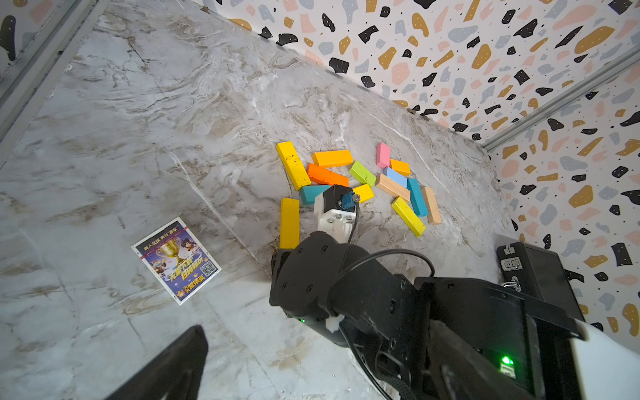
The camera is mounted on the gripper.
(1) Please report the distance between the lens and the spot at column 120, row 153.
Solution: Approximately 31.3 centimeters.
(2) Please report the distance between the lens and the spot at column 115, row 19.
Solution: Approximately 38.2 centimeters.
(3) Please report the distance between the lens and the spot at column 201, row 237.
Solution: Approximately 31.9 centimeters.
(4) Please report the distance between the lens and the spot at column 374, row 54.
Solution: Approximately 58.1 centimeters.
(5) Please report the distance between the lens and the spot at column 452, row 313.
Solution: Approximately 14.6 centimeters.
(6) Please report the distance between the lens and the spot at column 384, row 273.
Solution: Approximately 16.2 centimeters.
